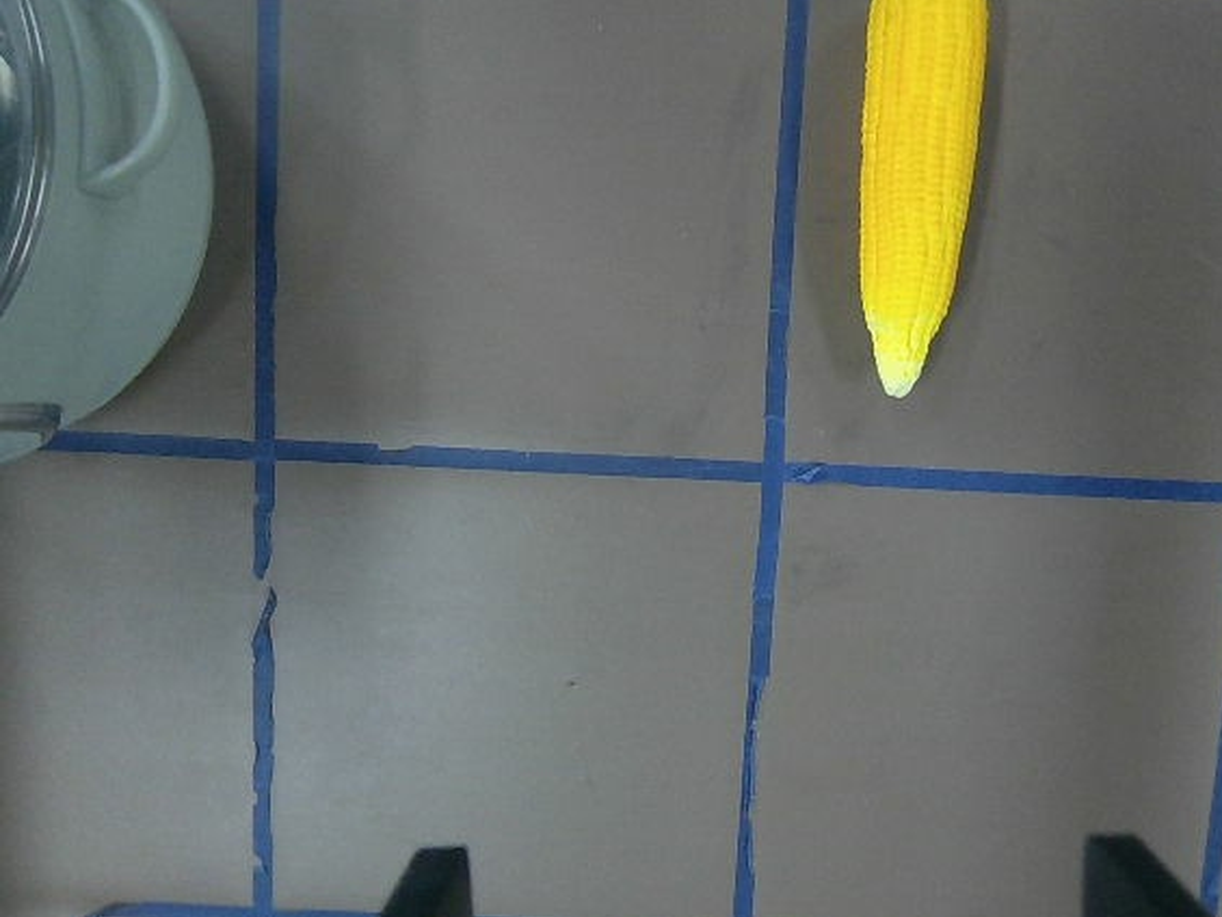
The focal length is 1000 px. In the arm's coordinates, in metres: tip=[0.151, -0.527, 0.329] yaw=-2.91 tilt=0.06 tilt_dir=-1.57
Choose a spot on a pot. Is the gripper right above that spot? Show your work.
Pot: at (102, 122)
Spot straight below the gripper: (719, 592)
Offset right in the image: about -0.212 m
Offset up in the image: about 0.189 m
Image right, in the arm's axes = (cos(yaw), sin(yaw)) = (cos(-2.91), sin(-2.91)) = (-0.973, -0.230)
Image up, in the arm's axes = (-sin(yaw), cos(yaw)) = (0.230, -0.973)
Move = offset right * image right + offset up * image up = -0.212 * (-0.973, -0.230) + 0.189 * (0.230, -0.973) = (0.250, -0.135) m
New position = tip + move = (0.151, -0.527) + (0.250, -0.135) = (0.401, -0.662) m
Distance to move = sqrt(0.250^2 + (-0.135)^2) = 0.284 m
Lined up (within 0.02 m)? 0.284 >= 0.02, so no
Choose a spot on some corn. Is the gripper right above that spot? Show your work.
Corn: at (924, 44)
Spot straight below the gripper: (719, 592)
Offset right in the image: about 0.090 m
Offset up in the image: about 0.236 m
Image right, in the arm's axes = (cos(yaw), sin(yaw)) = (cos(-2.91), sin(-2.91)) = (-0.973, -0.230)
Image up, in the arm's axes = (-sin(yaw), cos(yaw)) = (0.230, -0.973)
Move = offset right * image right + offset up * image up = 0.090 * (-0.973, -0.230) + 0.236 * (0.230, -0.973) = (-0.033, -0.250) m
New position = tip + move = (0.151, -0.527) + (-0.033, -0.250) = (0.118, -0.777) m
Distance to move = sqrt((-0.033)^2 + (-0.250)^2) = 0.252 m
Lined up (within 0.02 m)? 0.252 >= 0.02, so no
